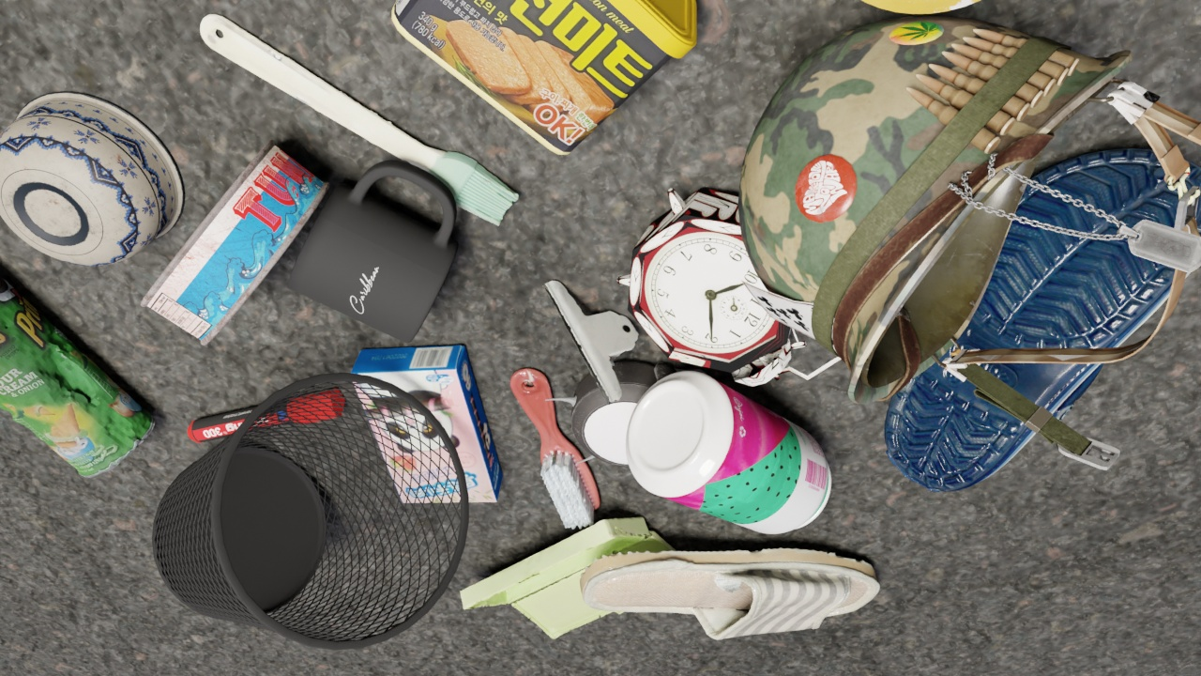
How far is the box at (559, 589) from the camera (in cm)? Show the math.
Endpoints: (465, 609), (644, 519)
Physical span ≈ 19.0 cm
Apparent span = √((644 - 465)² + (609 - 519)²) = 200 px
Focal length ≈ 860 px
Depth = focal length × physical span / apparent span = 860 × 19.0 / 200 = 81.7 cm
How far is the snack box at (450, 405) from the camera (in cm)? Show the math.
Endpoints: (361, 351), (497, 500)
Physical span ≈ 16.6 cm
Apparent span = √((497 - 361)² + (500 - 351)²) = 202 px
Depth = focal length × physical span / apparent span = 860 × 16.6 / 202 = 70.7 cm
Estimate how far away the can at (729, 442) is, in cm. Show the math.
Endpoints: (631, 417), (831, 491)
Physical span ≈ 15.6 cm
Apparent span = √((831 - 631)² + (491 - 417)²) = 213 px
Depth = focal length × physical span / apparent span = 860 × 15.6 / 213 = 63.0 cm
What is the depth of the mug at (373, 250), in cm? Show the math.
Endpoints: (420, 168), (346, 314)
Physical span ≈ 10.9 cm
Apparent span = √((420 - 346)² + (314 - 168)²) = 164 px
Depth = focal length × physical span / apparent span = 860 × 10.9 / 164 = 57.2 cm
